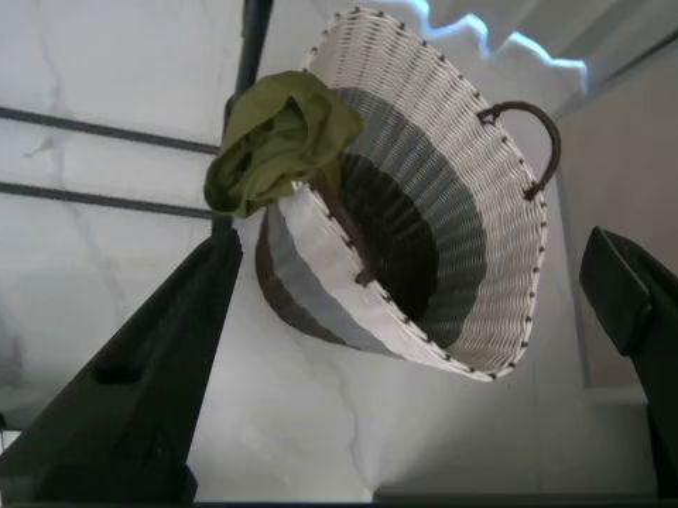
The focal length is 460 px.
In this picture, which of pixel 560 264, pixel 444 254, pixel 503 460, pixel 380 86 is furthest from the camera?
pixel 560 264

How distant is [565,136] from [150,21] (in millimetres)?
1089

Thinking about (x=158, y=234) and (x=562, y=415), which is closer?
(x=158, y=234)

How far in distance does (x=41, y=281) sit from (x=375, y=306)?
0.628 meters

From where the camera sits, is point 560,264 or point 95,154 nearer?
point 95,154

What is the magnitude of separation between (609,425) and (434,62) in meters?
0.992

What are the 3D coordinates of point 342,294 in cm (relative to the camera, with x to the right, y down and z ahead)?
(0.6, 5.3, 60.3)

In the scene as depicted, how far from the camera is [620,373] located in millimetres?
1000

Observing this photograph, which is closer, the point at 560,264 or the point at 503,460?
the point at 503,460

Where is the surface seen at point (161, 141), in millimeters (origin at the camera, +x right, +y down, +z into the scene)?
(-352, -225, 943)

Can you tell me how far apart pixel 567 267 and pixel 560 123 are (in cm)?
42.8

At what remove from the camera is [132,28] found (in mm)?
992

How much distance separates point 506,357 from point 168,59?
903mm

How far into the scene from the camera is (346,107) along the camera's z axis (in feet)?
1.533

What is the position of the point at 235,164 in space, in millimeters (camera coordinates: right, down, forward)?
(-125, -110, 569)

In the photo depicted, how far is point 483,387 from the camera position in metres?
1.017

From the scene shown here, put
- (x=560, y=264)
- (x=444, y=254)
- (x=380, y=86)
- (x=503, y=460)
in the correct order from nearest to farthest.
(x=380, y=86) < (x=444, y=254) < (x=503, y=460) < (x=560, y=264)

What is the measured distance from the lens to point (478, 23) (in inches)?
49.03

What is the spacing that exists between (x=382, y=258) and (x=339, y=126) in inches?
20.49

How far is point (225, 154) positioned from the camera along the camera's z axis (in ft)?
1.837

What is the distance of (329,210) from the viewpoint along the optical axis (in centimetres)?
51.1

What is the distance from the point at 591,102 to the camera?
1189 mm

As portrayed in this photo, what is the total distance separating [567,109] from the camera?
4.182ft
